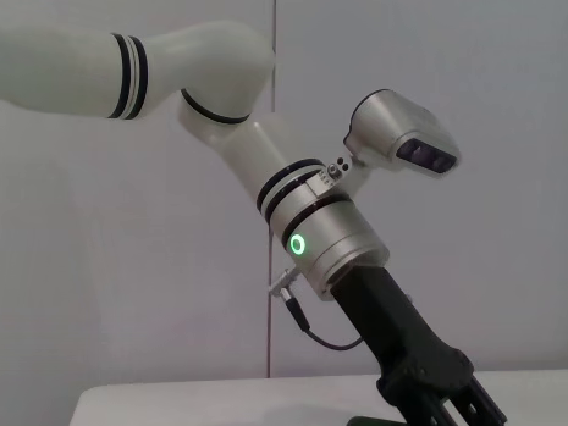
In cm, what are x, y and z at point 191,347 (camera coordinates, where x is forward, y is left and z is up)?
(75.4, 9.4, -13.6)

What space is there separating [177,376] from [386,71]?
1.232 ft

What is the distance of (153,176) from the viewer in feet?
2.38

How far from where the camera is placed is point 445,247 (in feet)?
2.60

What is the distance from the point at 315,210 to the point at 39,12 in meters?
0.39

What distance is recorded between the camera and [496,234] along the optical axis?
80.4 cm

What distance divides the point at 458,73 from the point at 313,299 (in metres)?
0.28

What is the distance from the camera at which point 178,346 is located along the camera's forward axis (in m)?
0.75

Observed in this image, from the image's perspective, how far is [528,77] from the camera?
78.4cm

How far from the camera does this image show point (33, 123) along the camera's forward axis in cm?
69.9

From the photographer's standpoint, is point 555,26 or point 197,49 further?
point 555,26

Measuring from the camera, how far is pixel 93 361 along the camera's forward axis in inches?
28.99

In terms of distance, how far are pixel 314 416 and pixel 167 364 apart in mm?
172

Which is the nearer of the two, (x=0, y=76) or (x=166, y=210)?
(x=0, y=76)

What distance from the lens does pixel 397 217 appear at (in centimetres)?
77.8

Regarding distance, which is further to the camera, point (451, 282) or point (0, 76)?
point (451, 282)

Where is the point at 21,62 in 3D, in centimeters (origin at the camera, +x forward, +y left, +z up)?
(37.6, 13.0, 7.5)

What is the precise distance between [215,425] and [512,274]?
37.7 cm

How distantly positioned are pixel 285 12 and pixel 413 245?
10.86 inches

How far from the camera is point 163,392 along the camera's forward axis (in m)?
0.71

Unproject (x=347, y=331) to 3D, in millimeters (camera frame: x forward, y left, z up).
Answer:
(787, -68, -127)
